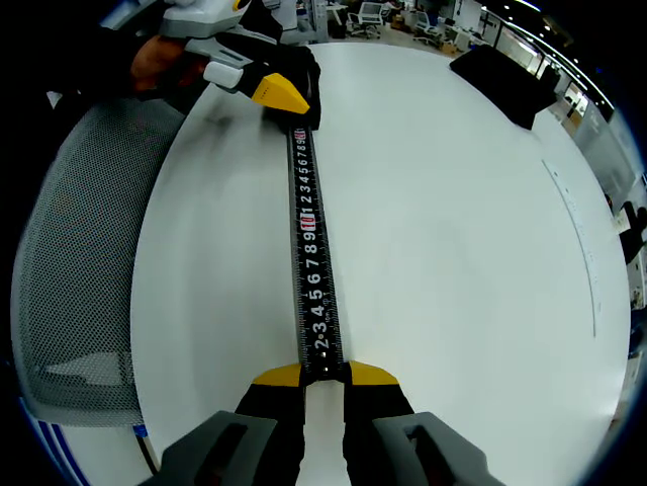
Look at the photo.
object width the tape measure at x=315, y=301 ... 0.022 m
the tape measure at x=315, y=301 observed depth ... 0.121 m
